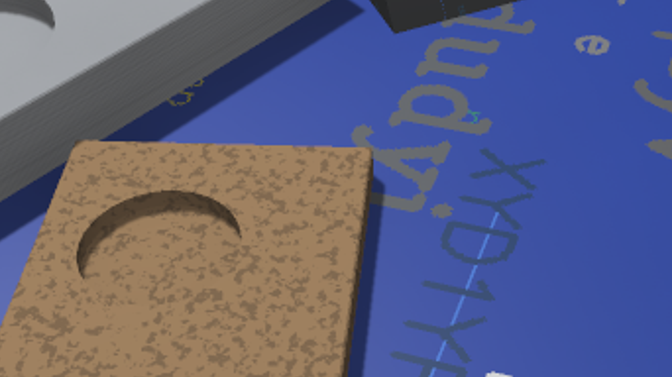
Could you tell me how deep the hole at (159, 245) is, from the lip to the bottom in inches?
0.2 inches
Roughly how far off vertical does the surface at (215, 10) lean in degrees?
1 degree
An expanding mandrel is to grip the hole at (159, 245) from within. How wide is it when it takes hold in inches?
1.5 inches
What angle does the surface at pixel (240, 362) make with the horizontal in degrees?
0 degrees
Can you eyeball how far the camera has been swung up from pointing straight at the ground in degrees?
48 degrees
